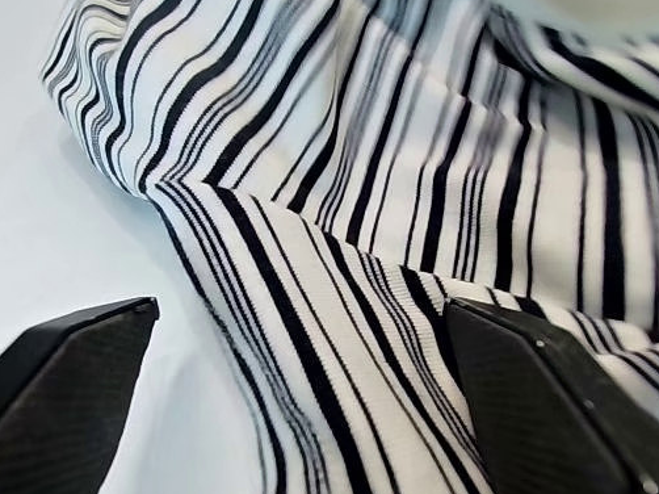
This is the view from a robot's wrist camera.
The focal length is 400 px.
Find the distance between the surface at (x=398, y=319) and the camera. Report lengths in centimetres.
10.0
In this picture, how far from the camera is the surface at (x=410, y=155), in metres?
0.135
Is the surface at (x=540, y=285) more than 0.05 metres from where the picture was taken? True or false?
true
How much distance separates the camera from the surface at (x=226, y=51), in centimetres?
14.7
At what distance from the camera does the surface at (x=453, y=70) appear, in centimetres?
14.2
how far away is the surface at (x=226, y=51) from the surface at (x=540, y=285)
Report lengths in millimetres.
127
